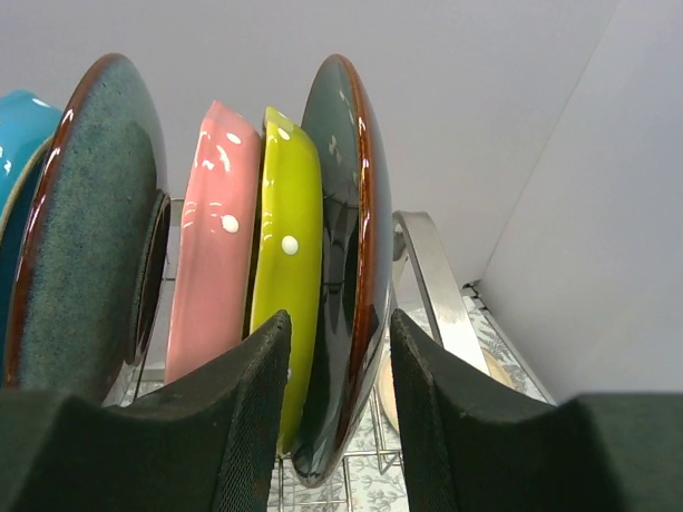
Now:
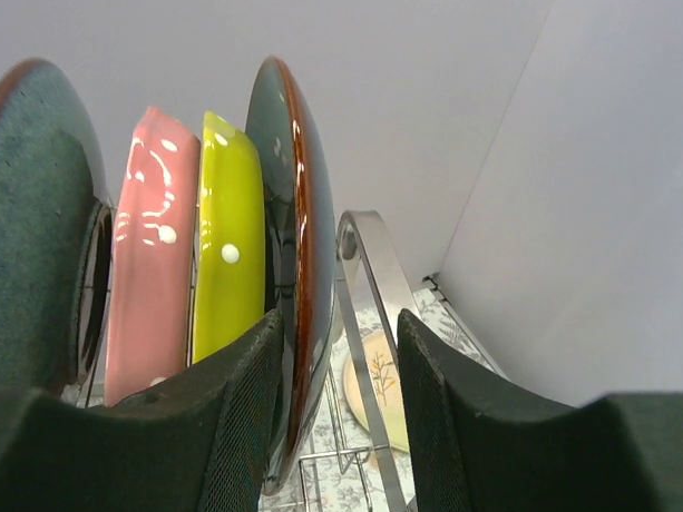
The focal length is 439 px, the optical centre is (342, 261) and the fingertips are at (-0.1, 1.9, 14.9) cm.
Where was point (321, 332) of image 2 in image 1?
[376, 328]
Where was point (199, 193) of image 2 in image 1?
[262, 184]
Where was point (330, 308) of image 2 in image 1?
[386, 304]
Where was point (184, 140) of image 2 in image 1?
[246, 134]
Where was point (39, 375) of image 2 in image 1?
[104, 352]
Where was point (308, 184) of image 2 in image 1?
[371, 179]
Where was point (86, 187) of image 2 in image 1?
[151, 178]
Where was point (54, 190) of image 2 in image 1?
[126, 178]
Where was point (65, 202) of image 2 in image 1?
[135, 189]
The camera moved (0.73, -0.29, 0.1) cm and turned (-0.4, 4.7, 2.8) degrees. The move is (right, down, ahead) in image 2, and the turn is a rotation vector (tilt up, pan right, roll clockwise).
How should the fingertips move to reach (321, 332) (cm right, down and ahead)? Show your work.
Same point in image 1: (376, 328)
Lens distortion: small
Corrected for the turn = (376, 328) rotated by (0.4, -4.7, -2.8) degrees = (343, 324)
Disparity in x = 343 - 321 = 22 px
Pixels from centre = 343 - 342 = 1 px
Depth = (focal length * move right - pixels from centre * move ahead) / disparity = (439 * 0.73 - 1 * 0.1) / 22 = (320.47 - 0.1) / 22 = 320.37 / 22 = 14.6 cm
Right of the camera = (x - centre x) * depth / focal length = (321 - 342) * 14.6 / 439 = -0.7 cm
Down from the camera = (y - centre y) * depth / focal length = (332 - 261) * 14.6 / 439 = 2.4 cm
Offset = (right, down, depth) - fingertips = (-0.7, 2.4, 14.6) - (-0.1, 1.9, 14.9) = (-0.6, 0.5, -0.3) cm
Between the fingers? yes
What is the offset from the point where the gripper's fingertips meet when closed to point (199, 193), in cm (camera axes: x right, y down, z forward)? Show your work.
Same point in image 1: (262, 184)
Lens distortion: small
Corrected for the turn = (262, 184) rotated by (0.4, -4.7, -2.8) degrees = (220, 184)
Disparity in x = 220 - 199 = 21 px
Pixels from centre = 220 - 342 = -122 px
Depth = (focal length * move right - pixels from centre * move ahead) / disparity = (439 * 0.73 - (-122) * 0.1) / 21 = (320.47 - (-12.2)) / 21 = 332.67 / 21 = 15.8 cm
Right of the camera = (x - centre x) * depth / focal length = (199 - 342) * 15.8 / 439 = -5.1 cm
Down from the camera = (y - centre y) * depth / focal length = (193 - 261) * 15.8 / 439 = -2.4 cm
Offset = (right, down, depth) - fingertips = (-5.1, -2.4, 15.8) - (-0.1, 1.9, 14.9) = (-5.0, -4.3, 0.9) cm
Between the fingers? no
